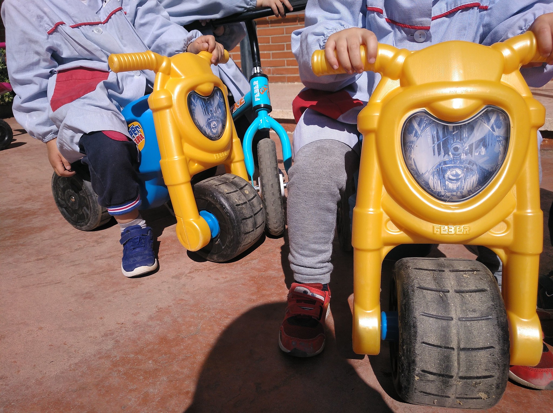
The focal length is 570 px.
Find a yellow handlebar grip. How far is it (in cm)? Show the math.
Location: (380, 66)
Edges: (311, 65), (410, 53)
Size in pixels = √((410 − 311)² + (65 − 53)²) = 100 px
Real size ≈ 13.4 cm
Depth = focal length × real size ÷ size in pixels = 570 × 13.4 ÷ 100 = 76.4 cm
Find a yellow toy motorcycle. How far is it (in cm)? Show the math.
Location: (450, 198)
Edges: (450, 43), (450, 405)
Size in pixels = 405 − 43 = 362 px
Real size ≈ 47.9 cm
Depth = focal length × real size ÷ size in pixels = 570 × 47.9 ÷ 362 = 75.4 cm
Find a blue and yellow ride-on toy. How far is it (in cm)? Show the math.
Location: (179, 158)
Edges: (145, 52), (214, 261)
Size in pixels = √((214 − 145)² + (261 − 52)²) = 220 px
Real size ≈ 47.1 cm
Depth = focal length × real size ÷ size in pixels = 570 × 47.1 ÷ 220 = 122.0 cm
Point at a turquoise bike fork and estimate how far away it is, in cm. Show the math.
Location: (260, 121)
Edges: (252, 75), (252, 182)
Size in pixels = 182 − 75 = 107 px
Real size ≈ 26.1 cm
Depth = focal length × real size ÷ size in pixels = 570 × 26.1 ÷ 107 = 139.0 cm
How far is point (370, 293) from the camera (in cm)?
79.0
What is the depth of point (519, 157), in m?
0.742
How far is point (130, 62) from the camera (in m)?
1.110
